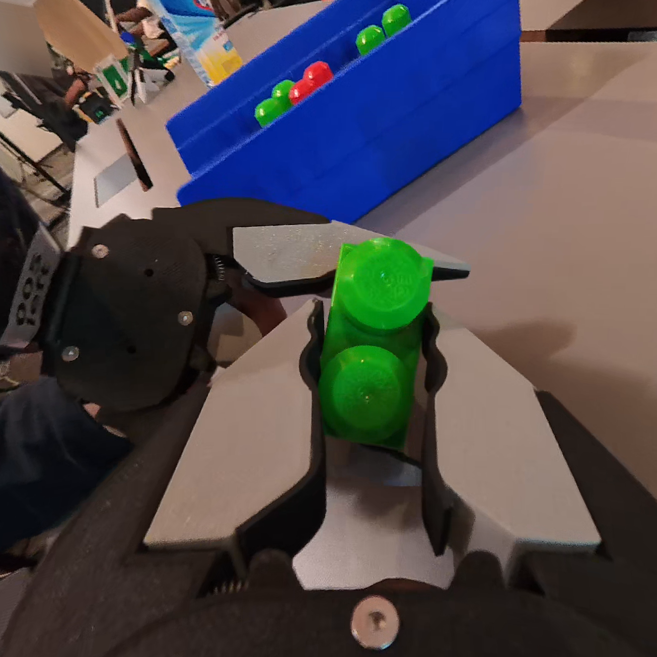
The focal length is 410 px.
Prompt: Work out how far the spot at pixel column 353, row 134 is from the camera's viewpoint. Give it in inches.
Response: 11.8 in

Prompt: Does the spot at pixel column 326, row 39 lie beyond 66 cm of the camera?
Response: No

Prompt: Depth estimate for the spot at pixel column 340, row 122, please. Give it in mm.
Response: 290 mm

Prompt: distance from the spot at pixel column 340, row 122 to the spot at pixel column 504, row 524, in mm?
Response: 289 mm

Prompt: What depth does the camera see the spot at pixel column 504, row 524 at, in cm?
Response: 6.1 cm

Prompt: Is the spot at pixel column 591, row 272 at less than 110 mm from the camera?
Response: No

